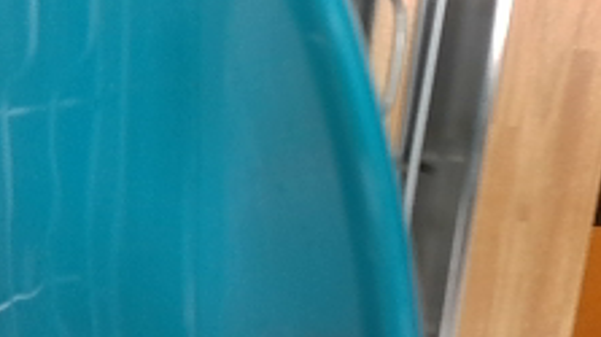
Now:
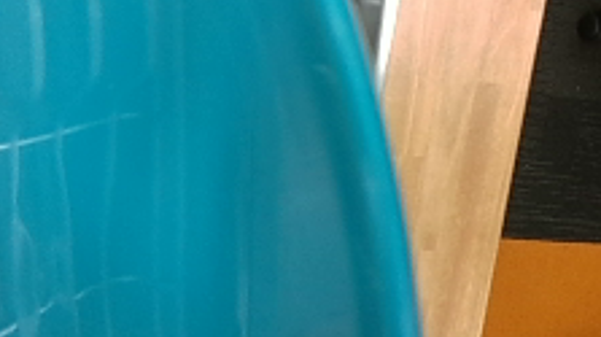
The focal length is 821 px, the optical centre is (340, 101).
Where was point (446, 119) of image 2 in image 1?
[541, 88]
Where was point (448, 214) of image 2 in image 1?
[544, 185]
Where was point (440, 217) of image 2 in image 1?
[536, 188]
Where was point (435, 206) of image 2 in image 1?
[530, 177]
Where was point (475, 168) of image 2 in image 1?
[571, 138]
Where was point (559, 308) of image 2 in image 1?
out of view
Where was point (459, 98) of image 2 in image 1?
[554, 66]
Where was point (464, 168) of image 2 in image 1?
[560, 138]
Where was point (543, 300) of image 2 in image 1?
out of view
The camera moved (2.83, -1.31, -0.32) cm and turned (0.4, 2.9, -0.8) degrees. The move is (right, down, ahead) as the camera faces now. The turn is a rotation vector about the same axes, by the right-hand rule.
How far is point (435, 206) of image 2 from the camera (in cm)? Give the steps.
In image 1: (530, 177)
Lens distortion: small
Corrected for the turn = (530, 177) rotated by (-0.4, -2.9, 0.8) degrees = (486, 184)
Parallax in x = 486 - 435 = 51 px
Pixels from centre = 486 - 340 = 146 px
Depth = (focal length · move right - pixels from centre · move ahead) / parallax = (821 · 2.83 - 146 · (-0.32)) / 51 = (2323.43 - (-46.72)) / 51 = 2370.15 / 51 = 46.5 cm
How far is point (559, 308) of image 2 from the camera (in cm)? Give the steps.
In image 1: out of view, so can't triangulate
Depth by eye ≈ 152.6 cm
